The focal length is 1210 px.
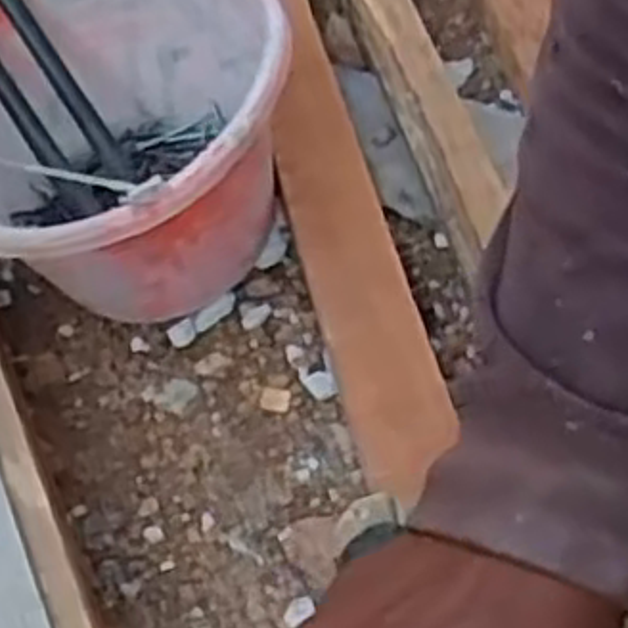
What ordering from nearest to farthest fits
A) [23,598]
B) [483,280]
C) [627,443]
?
1. [627,443]
2. [483,280]
3. [23,598]

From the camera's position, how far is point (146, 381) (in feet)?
2.592

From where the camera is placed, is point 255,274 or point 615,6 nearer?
point 615,6

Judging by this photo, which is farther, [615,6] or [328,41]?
[328,41]

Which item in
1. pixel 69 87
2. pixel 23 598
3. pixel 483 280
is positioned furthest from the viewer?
pixel 69 87

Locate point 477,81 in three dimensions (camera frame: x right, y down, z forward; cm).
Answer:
(12.2, -17.3, 90.2)

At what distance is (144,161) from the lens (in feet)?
2.792

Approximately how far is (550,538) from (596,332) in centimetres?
5.8

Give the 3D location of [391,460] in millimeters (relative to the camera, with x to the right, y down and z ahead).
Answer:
(44, 83, 682)

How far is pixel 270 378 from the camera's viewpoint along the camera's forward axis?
77.8 centimetres

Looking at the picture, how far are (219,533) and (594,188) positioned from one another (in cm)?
43.3

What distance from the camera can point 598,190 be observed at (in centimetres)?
34.4

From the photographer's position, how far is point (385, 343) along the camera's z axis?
73.0cm

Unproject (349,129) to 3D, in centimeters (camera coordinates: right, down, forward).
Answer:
(2.5, -13.3, 87.1)

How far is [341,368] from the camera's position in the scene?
0.724m

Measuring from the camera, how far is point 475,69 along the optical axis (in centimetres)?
91.2

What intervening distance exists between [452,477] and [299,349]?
447 millimetres

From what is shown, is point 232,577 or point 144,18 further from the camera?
point 144,18

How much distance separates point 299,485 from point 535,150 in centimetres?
40.3

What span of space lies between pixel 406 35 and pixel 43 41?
252mm

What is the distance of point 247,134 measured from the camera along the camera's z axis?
674 mm

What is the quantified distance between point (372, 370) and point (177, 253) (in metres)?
0.138

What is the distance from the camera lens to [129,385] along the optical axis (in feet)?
2.594
